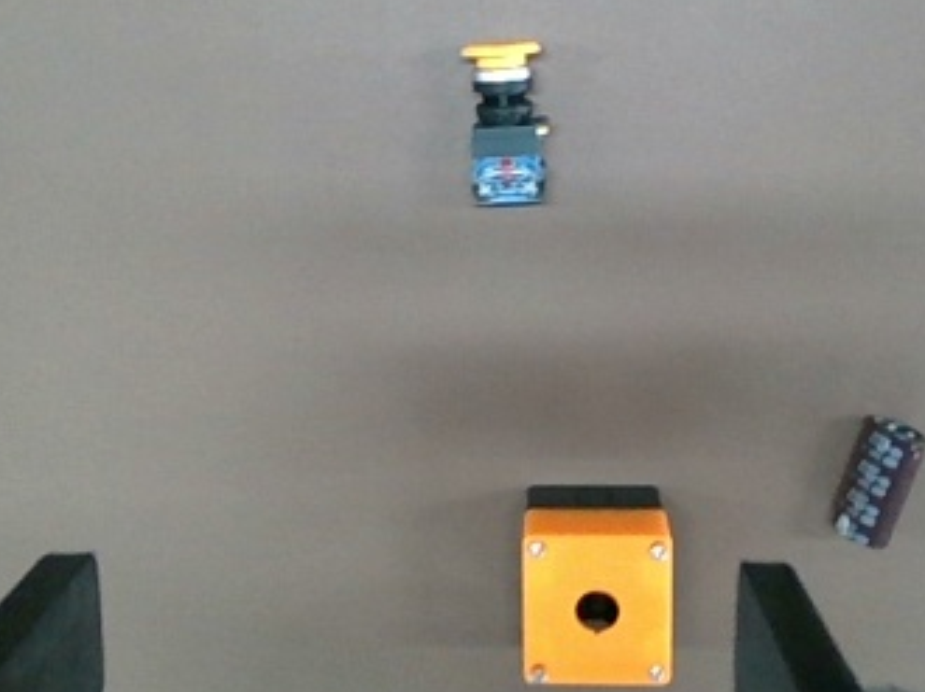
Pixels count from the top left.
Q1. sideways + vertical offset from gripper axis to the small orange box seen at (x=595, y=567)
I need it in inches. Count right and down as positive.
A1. 2.4, 6.3

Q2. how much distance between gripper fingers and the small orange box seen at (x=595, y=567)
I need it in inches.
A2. 15.1

